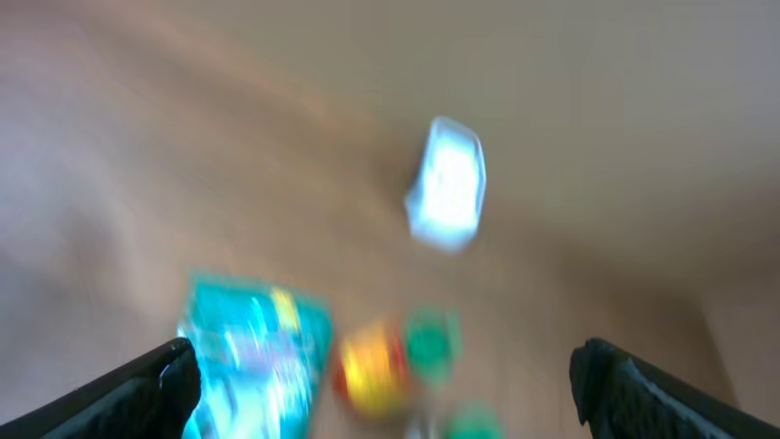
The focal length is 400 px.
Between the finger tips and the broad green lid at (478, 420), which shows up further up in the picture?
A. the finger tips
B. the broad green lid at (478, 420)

A.

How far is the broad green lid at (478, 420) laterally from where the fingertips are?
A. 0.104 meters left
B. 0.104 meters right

B.

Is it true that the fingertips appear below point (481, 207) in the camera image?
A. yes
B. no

A.

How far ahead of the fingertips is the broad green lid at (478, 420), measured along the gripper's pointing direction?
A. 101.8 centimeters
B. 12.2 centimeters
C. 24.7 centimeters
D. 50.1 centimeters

C.

